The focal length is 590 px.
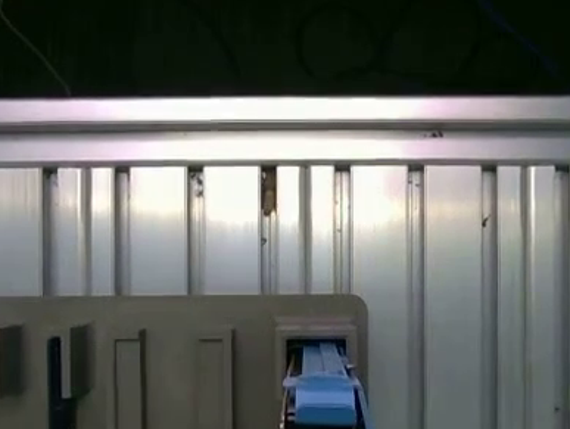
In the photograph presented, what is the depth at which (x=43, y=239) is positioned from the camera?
32.3 cm

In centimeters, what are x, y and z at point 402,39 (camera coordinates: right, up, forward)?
(23.3, 34.3, 118.3)

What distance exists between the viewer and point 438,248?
315 mm

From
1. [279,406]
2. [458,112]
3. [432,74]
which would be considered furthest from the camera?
[432,74]

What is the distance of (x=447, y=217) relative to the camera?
0.317 m

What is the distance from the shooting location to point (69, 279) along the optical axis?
1.051ft

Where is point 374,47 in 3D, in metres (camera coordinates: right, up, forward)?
(0.178, 0.325, 1.183)

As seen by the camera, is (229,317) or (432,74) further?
(432,74)

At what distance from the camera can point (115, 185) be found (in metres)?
0.327

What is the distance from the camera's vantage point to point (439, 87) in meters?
1.174

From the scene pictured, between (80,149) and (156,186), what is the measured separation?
1.84 inches

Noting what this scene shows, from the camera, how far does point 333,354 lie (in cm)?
24.3

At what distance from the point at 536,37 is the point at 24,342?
1.154 m

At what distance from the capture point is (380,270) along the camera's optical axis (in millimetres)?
315

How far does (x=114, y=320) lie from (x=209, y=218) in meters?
0.074

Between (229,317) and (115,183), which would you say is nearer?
(229,317)

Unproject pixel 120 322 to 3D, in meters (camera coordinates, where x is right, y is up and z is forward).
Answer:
(-0.087, -0.057, 0.306)

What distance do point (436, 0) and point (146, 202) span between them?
3.370 feet

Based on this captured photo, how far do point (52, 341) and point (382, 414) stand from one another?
17.5 centimetres

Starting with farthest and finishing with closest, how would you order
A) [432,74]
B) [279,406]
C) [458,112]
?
1. [432,74]
2. [458,112]
3. [279,406]

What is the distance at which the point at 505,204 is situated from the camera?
1.039 feet

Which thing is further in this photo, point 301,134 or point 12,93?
point 12,93

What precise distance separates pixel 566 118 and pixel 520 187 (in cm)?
4.4
